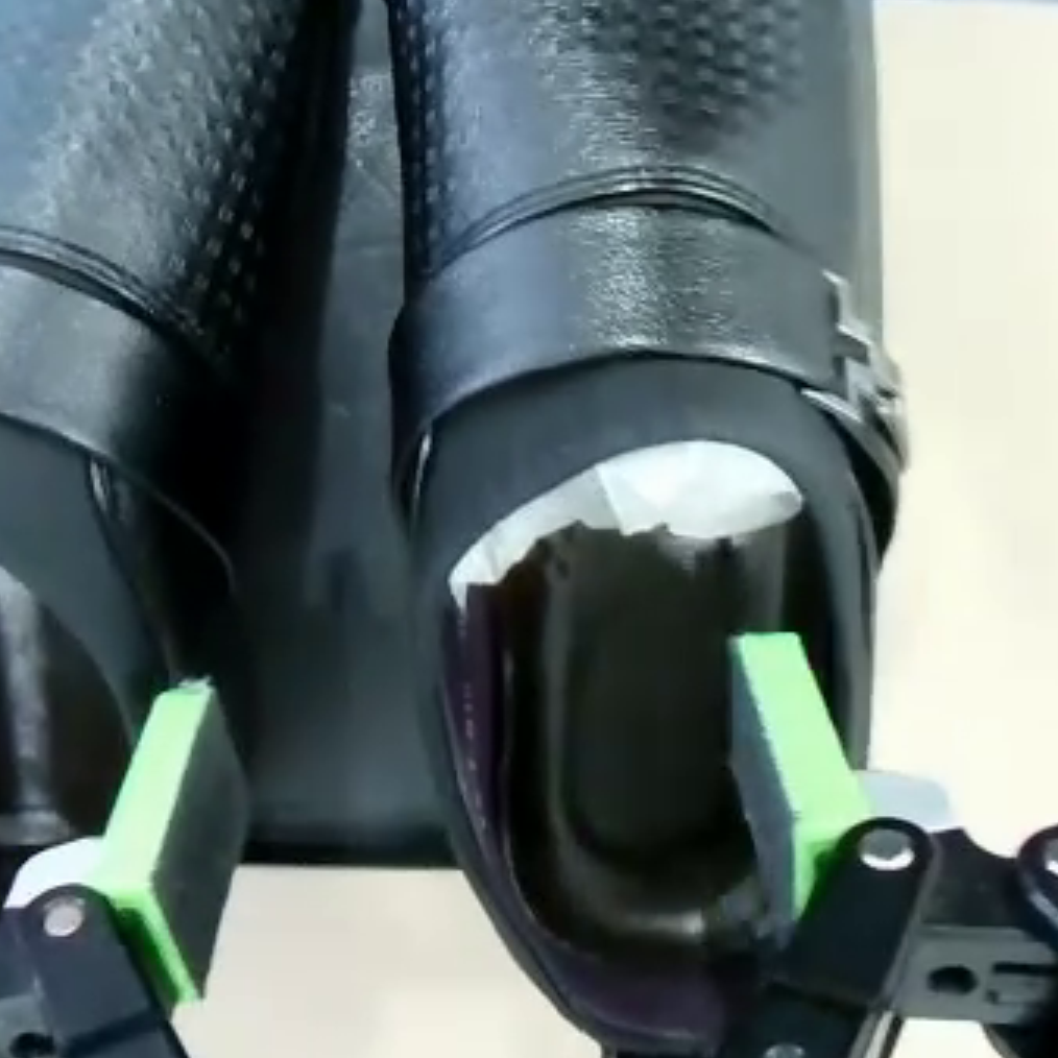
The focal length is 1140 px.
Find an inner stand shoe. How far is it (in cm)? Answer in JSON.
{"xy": [649, 455], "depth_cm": 13.3}
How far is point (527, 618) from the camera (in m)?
0.146
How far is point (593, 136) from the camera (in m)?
0.152
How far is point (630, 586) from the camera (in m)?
0.146
